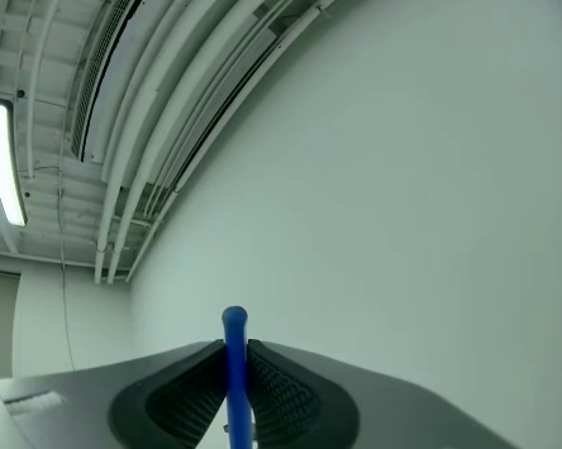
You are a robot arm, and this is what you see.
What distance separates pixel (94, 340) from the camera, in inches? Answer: Somewhere near 51.9 inches.
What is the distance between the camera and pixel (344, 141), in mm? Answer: Pixel (344, 141) sits about 611 millimetres away.
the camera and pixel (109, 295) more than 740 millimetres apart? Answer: yes
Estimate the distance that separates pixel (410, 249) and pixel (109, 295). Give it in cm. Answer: Straight line: 300.3 centimetres.
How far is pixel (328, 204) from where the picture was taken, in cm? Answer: That's 60.0 centimetres.
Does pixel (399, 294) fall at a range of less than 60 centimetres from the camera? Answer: yes
